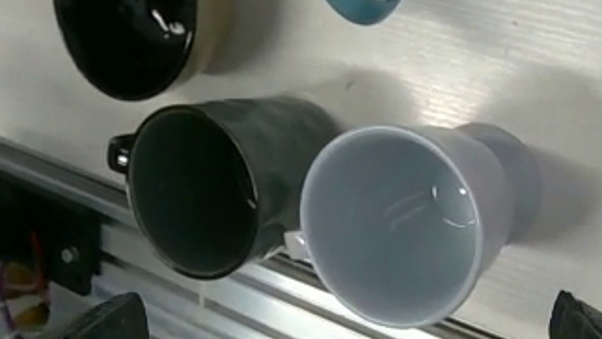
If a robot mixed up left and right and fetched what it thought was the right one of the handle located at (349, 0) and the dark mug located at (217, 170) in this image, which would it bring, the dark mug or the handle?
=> the dark mug
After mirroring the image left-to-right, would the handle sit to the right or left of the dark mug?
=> left
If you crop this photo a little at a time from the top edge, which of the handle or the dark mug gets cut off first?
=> the handle
